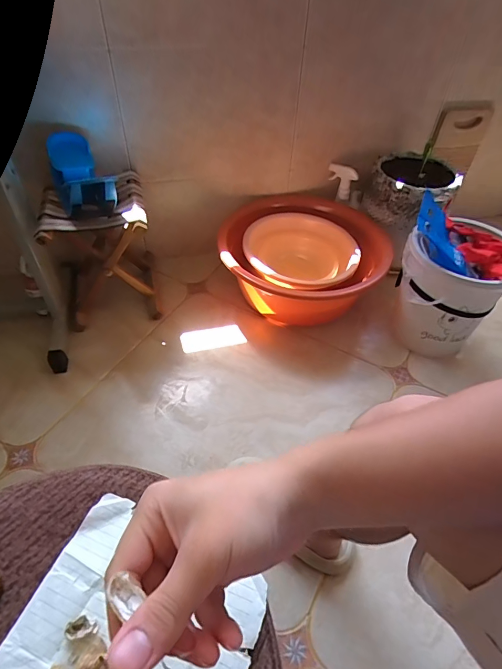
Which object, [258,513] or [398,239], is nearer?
[258,513]

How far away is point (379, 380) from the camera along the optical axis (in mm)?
948

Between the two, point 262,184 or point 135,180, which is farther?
point 262,184

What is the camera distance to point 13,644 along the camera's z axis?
300mm

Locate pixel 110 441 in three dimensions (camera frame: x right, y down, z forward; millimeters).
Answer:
(-301, 229, 839)

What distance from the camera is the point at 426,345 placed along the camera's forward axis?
1003 mm

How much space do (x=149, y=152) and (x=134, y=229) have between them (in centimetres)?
30.1

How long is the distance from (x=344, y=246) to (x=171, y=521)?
3.404 ft

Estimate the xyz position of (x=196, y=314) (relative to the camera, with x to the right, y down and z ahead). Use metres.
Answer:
(-0.153, -0.056, 1.091)

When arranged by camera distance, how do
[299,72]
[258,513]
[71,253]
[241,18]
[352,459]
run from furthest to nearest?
[71,253]
[299,72]
[241,18]
[352,459]
[258,513]

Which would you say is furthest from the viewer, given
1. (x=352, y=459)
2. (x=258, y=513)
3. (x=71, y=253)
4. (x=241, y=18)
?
(x=71, y=253)

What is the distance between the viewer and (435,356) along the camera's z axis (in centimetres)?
102.3

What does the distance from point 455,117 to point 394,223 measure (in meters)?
0.38

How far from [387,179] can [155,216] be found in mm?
672

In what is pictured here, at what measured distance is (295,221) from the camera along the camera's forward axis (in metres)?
1.15

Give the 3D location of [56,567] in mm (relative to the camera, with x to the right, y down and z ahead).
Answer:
(-165, 199, 334)

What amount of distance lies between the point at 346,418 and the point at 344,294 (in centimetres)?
28.3

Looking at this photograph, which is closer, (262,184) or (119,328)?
(119,328)

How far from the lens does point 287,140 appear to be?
1091 millimetres

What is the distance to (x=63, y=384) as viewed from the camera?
2.974ft

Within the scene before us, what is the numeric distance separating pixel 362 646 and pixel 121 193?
1.04 metres

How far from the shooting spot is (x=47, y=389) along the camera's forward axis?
2.934 feet

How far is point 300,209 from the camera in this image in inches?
46.23
